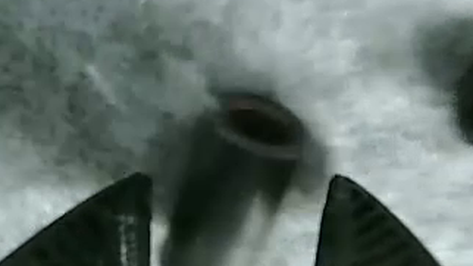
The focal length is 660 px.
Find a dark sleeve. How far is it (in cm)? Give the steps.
Pixel: (226, 202)
Endpoints: (178, 177), (276, 216)
Span in pixels = sqrt((276 - 178)^2 + (216 - 177)^2) = 105 px
True span ≈ 1.9 cm
Distance from the camera = focal length * true span / span in pixels = 660 * 1.9 / 105 = 11.9 cm
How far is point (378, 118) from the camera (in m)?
0.135
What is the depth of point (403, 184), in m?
0.142
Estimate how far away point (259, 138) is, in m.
0.127
